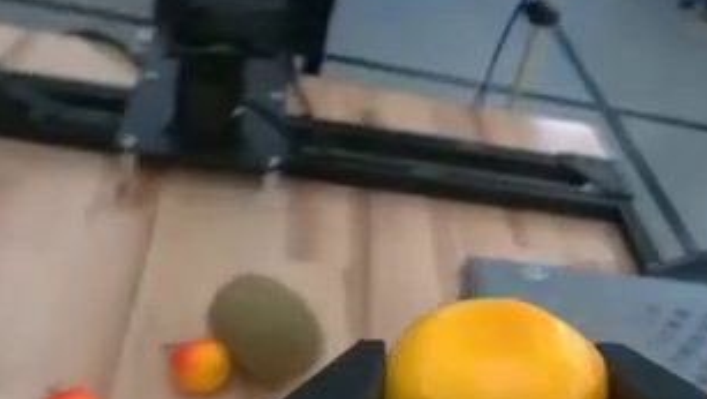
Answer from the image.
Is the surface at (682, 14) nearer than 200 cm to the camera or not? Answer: No
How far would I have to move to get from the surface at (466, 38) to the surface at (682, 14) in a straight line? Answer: 180.3 cm
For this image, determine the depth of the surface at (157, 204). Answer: 57.1 cm
